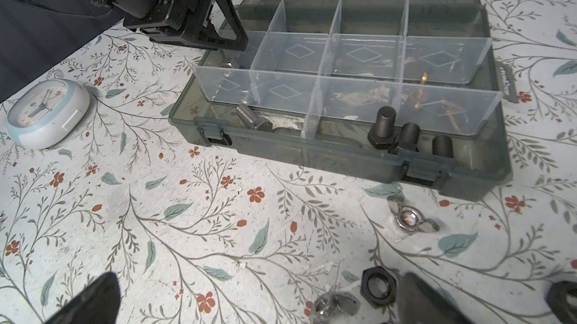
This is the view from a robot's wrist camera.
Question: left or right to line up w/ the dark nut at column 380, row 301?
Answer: Right.

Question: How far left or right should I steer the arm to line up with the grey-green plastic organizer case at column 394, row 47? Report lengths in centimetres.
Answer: Right 13.1 centimetres.

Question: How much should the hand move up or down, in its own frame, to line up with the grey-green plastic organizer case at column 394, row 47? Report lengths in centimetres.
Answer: Up 3.2 centimetres.

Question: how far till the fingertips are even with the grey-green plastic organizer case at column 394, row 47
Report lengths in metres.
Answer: 0.222 metres.

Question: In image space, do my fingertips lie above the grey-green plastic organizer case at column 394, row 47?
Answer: No.

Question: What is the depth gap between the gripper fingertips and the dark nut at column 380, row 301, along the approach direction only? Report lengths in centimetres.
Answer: 6.5 centimetres.

